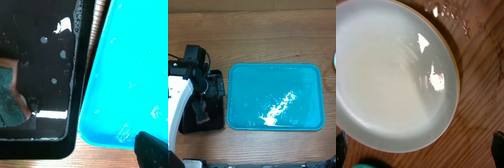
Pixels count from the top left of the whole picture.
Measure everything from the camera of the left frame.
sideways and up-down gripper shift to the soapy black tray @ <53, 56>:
left 12 mm / up 16 mm
